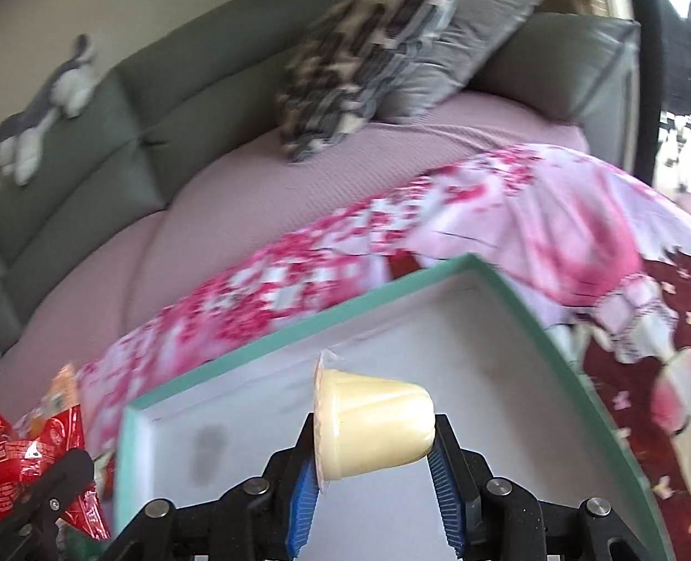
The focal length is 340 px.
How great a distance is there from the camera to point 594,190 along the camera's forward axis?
0.829ft

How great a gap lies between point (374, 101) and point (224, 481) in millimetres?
503

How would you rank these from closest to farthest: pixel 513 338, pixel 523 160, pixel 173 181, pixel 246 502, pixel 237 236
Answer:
pixel 246 502 < pixel 513 338 < pixel 523 160 < pixel 237 236 < pixel 173 181

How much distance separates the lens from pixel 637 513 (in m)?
0.075

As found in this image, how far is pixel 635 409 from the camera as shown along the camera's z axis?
0.120 meters

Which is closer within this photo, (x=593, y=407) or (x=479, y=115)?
(x=593, y=407)

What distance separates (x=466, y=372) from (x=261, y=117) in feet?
2.708

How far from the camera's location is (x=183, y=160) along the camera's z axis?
0.802 m

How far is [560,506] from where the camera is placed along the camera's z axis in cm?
5.8

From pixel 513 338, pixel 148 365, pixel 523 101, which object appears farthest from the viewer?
pixel 523 101

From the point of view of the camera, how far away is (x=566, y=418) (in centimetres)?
13.1

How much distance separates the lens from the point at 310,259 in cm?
31.4

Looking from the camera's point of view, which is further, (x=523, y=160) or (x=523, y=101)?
(x=523, y=101)

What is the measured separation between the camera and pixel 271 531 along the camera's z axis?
6.0 cm

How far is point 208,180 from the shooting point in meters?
0.657

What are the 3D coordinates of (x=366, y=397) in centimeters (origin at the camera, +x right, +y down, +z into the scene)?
(0.7, 3.8, 10.4)

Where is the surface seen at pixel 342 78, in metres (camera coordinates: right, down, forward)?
(-0.010, -0.296, 0.430)

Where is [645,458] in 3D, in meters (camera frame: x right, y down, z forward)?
(0.150, 0.082, 0.100)

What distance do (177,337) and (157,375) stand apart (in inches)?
1.68

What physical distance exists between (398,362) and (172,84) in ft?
3.287

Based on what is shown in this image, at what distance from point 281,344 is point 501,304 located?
144mm

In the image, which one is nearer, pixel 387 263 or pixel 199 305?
pixel 387 263

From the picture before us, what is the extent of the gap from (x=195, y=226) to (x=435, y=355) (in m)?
0.437
